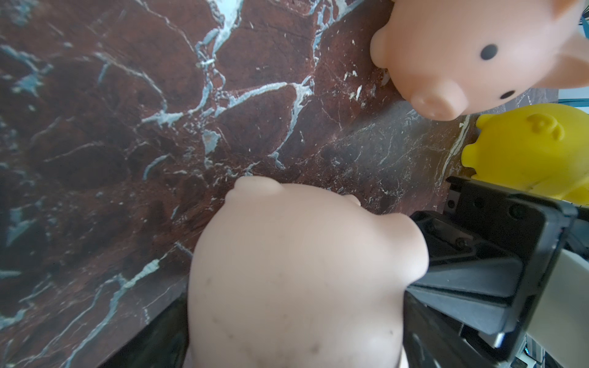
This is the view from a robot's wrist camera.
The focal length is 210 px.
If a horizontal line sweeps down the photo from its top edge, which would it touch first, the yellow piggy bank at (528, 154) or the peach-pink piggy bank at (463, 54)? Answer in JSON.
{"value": "the peach-pink piggy bank"}
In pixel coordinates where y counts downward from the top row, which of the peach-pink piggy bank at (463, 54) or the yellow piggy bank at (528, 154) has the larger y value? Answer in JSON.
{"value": "the yellow piggy bank"}
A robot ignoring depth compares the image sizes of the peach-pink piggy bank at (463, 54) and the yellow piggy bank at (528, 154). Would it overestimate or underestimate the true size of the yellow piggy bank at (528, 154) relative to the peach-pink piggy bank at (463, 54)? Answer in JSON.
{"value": "underestimate"}
